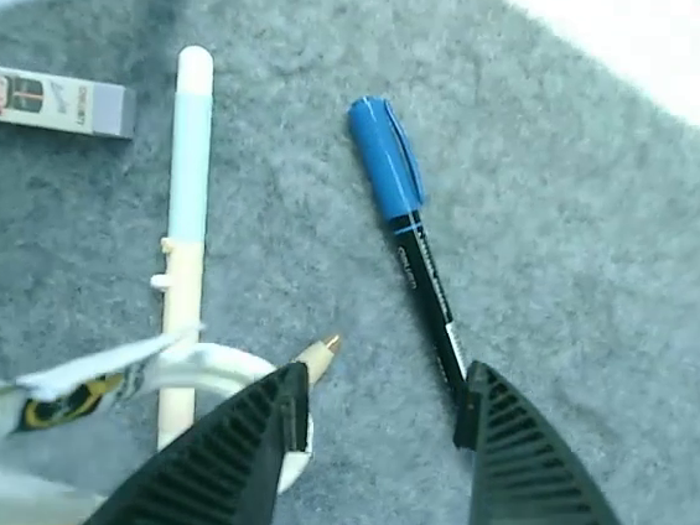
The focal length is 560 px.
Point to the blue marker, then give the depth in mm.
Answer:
(408, 242), 190 mm

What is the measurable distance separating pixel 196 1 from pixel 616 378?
7.89 inches

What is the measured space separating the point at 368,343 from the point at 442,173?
66 millimetres

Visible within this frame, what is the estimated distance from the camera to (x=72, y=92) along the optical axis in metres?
0.17

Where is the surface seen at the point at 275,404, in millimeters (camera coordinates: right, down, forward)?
(-15, 29, 112)

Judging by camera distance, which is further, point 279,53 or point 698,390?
point 698,390

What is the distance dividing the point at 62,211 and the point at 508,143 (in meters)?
0.16

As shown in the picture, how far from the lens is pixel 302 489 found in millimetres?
205

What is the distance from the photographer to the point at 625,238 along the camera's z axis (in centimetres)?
20.5

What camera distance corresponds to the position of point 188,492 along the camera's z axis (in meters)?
0.09

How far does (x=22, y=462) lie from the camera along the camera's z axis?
0.20 metres

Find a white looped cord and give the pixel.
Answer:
(203, 367)

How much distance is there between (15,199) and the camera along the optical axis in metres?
0.19

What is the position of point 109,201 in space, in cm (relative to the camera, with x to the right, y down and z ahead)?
(-8.2, -2.1, 19.2)

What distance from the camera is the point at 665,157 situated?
204 mm

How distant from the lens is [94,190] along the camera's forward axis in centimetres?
19.1

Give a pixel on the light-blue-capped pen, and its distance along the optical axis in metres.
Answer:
(187, 224), 0.184 metres

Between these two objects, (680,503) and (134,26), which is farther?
(680,503)

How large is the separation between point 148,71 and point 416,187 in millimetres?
98
